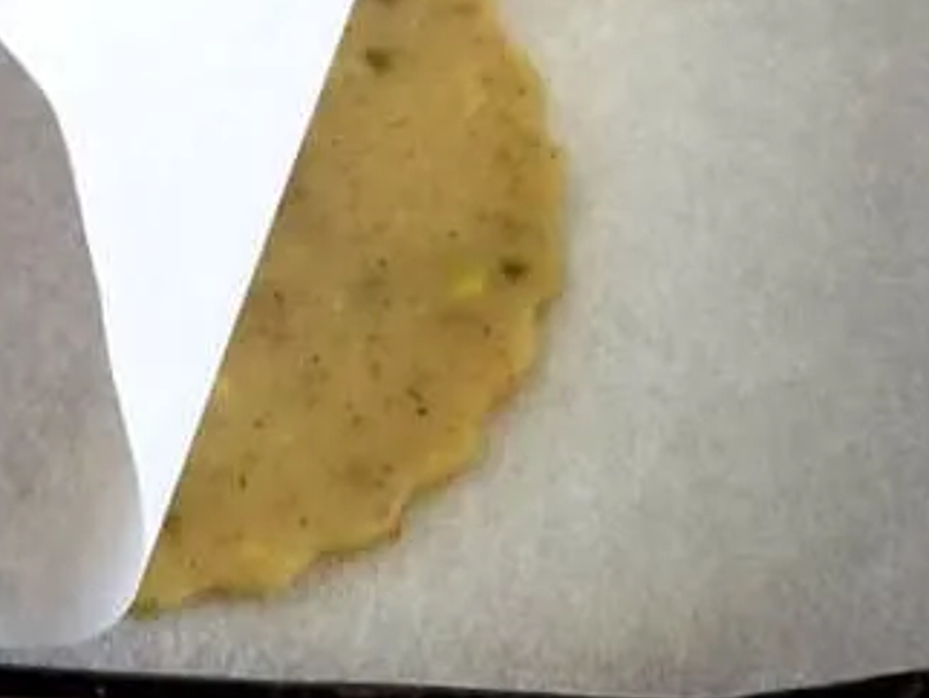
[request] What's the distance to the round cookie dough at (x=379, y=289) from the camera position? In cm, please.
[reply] Somewhere near 34.4 cm.
